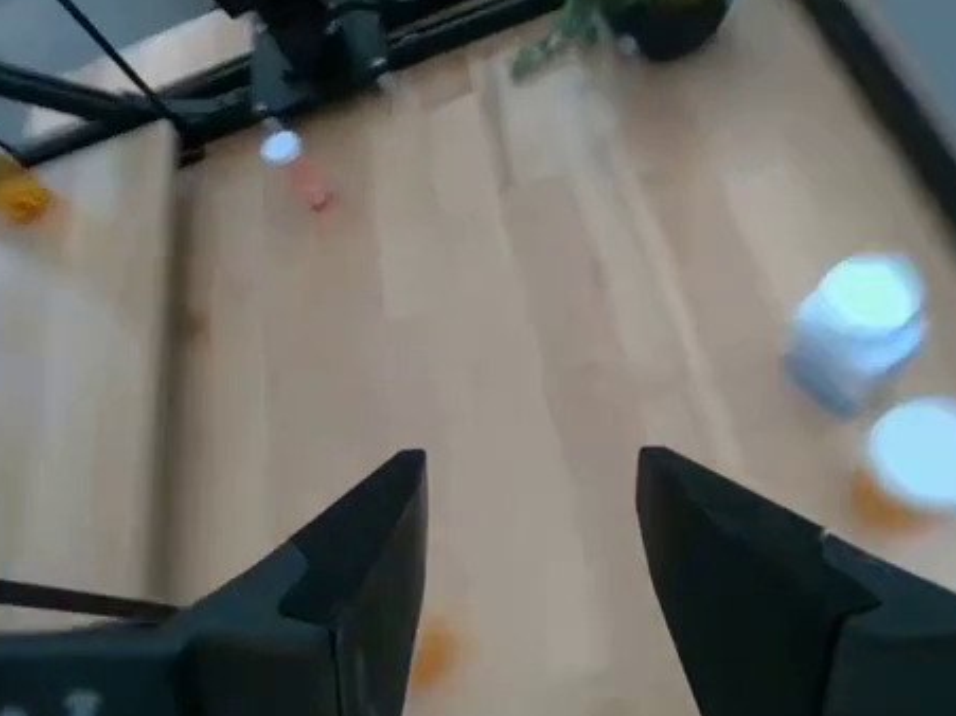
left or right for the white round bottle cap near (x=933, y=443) Right
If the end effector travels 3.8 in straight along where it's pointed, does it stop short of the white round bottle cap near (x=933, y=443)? Yes
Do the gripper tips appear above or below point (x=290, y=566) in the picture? Above
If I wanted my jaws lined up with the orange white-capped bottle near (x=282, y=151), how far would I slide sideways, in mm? Left: 150 mm
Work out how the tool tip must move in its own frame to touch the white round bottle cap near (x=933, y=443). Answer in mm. Right: 178 mm, down: 75 mm, forward: 156 mm
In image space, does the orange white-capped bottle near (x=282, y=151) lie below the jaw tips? No
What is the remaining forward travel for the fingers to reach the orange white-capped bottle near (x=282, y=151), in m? Approximately 0.414 m
